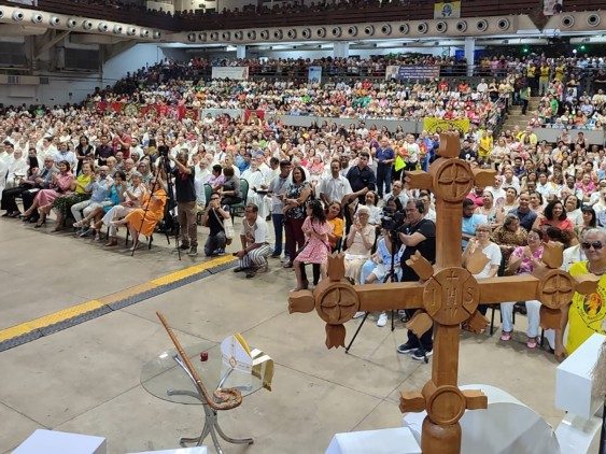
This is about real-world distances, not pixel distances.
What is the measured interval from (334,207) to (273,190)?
5.76ft

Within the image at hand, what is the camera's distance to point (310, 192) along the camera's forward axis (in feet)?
28.9

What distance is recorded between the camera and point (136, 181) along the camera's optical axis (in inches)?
409

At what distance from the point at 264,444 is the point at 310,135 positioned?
1577 centimetres

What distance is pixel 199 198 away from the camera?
12.6 meters

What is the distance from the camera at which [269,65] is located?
33.1 m

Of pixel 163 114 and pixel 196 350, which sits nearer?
pixel 196 350

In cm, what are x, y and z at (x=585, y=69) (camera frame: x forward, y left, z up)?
(2416, -1141, 638)

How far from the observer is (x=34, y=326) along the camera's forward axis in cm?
683

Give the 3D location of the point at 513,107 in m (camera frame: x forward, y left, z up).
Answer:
(23.93, -8.43, 4.79)

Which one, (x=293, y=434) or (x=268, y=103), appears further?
(x=268, y=103)

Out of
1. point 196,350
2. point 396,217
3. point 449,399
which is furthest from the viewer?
point 396,217

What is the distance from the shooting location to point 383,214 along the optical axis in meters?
6.59

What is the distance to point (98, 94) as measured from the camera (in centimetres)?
3614

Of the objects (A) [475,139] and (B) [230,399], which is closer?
(B) [230,399]

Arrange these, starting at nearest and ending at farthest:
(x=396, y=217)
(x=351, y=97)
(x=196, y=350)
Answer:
(x=196, y=350)
(x=396, y=217)
(x=351, y=97)

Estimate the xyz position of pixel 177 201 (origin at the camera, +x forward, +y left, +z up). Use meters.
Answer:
(9.96, 2.06, 0.41)

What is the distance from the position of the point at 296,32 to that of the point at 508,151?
19.5 metres

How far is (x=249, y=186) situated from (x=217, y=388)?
27.9 feet

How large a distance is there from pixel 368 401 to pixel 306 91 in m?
24.5

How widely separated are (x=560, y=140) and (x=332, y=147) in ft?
24.0

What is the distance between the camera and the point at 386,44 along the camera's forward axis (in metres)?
34.8

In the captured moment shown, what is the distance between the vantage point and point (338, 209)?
26.9 feet
